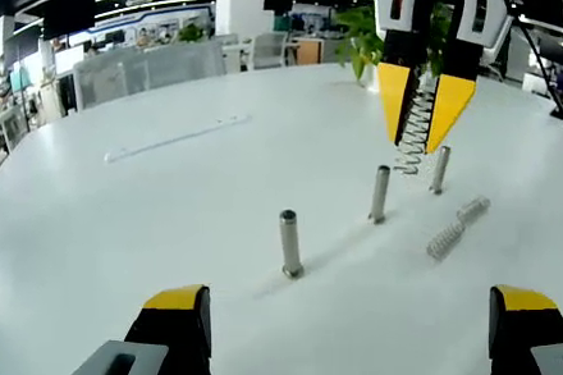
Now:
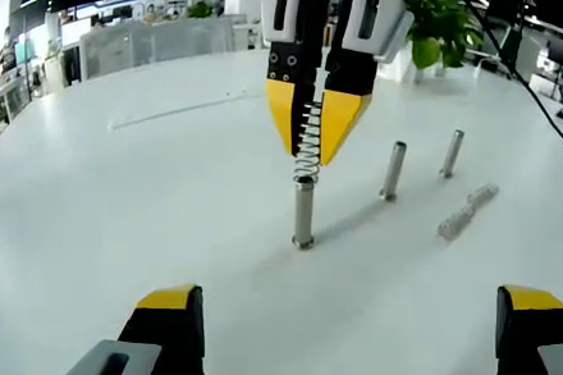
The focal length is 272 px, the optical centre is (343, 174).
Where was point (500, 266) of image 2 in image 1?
[494, 277]
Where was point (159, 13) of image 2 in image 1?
[151, 37]
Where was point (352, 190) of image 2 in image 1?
[341, 214]
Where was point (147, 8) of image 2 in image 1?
[139, 32]
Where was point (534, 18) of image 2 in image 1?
[522, 17]
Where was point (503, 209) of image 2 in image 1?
[494, 222]
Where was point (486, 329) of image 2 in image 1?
[476, 346]
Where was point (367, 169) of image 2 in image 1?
[357, 192]
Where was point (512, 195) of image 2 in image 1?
[504, 206]
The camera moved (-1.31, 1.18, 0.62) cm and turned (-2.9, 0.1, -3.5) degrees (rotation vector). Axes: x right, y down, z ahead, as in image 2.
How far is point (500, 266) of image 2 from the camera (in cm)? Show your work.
Same point in image 1: (494, 277)
Lens distortion: too large to triangulate
Depth by eye ≈ 19.7 cm
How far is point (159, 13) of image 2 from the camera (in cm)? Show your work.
Same point in image 1: (151, 37)
Lens distortion: too large to triangulate
Depth by eye ≈ 431.4 cm
